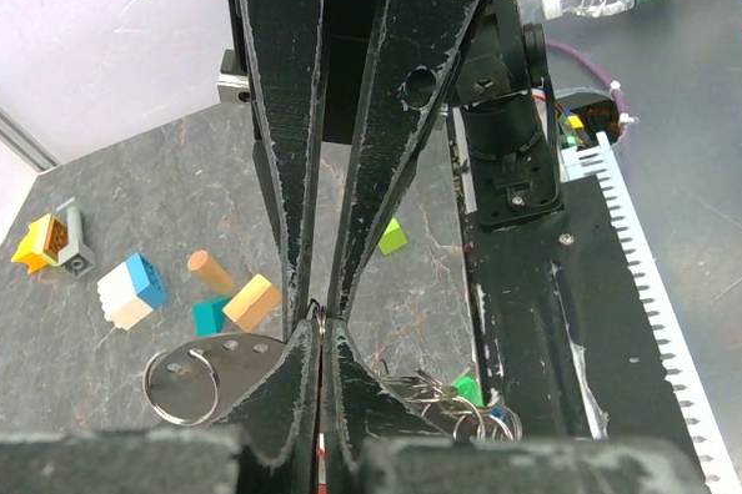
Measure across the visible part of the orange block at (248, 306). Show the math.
Physical size ≈ 4.9 cm
Opposite edges: (234, 322), (272, 283)
Apparent size = sqrt((272 - 234)^2 + (322 - 283)^2) = 54 px
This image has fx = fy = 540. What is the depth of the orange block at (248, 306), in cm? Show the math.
Depth = focal length * physical size / apparent size = 540 * 4.9 / 54 = 49.0 cm
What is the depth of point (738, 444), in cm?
30.6
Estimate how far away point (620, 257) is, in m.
0.400
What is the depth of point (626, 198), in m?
0.427
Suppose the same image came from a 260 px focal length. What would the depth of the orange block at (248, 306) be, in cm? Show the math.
Depth = focal length * physical size / apparent size = 260 * 4.9 / 54 = 23.6 cm
